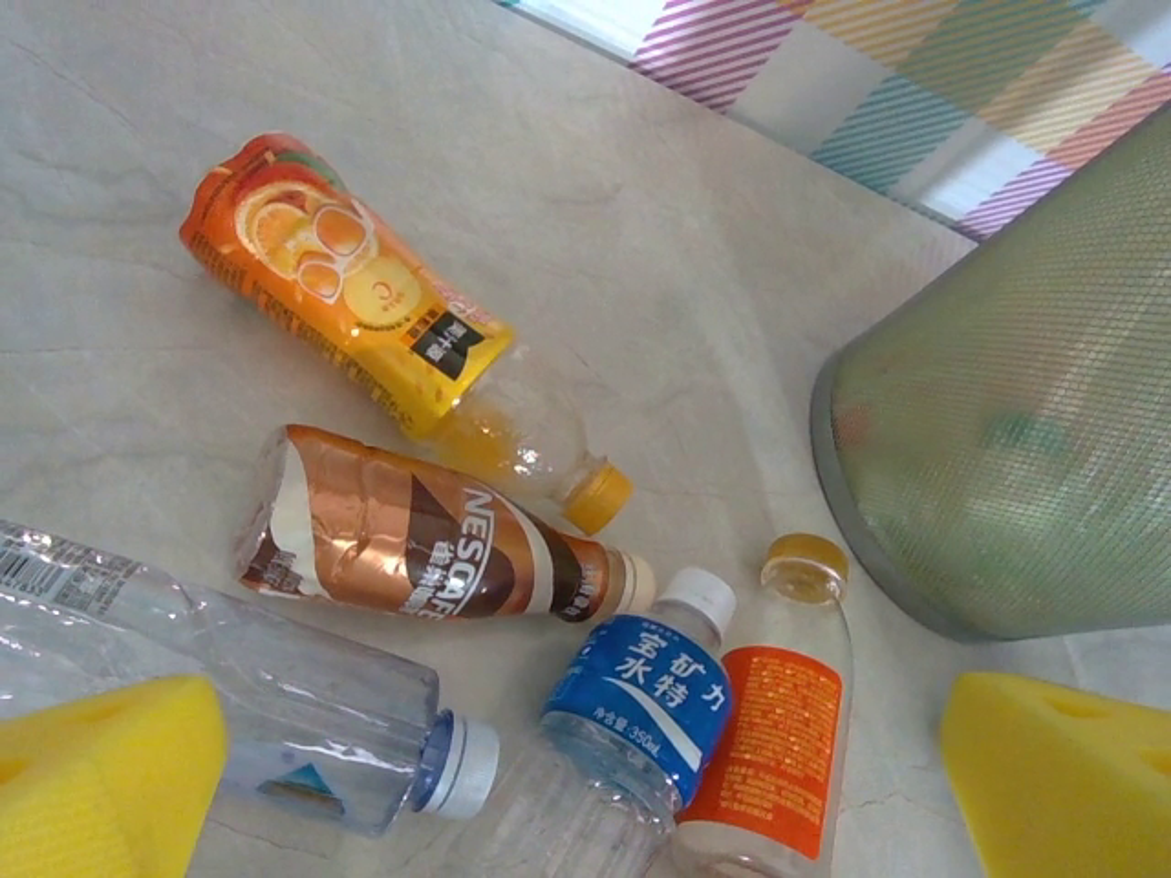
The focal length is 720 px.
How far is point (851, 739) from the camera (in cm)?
36.3
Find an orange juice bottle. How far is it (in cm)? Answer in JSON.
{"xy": [275, 224], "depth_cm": 26.3}
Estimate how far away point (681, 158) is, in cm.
49.1
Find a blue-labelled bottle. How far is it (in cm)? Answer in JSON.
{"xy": [648, 708], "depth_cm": 25.0}
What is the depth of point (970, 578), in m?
0.373
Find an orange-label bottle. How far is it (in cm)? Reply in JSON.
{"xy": [771, 772], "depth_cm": 26.8}
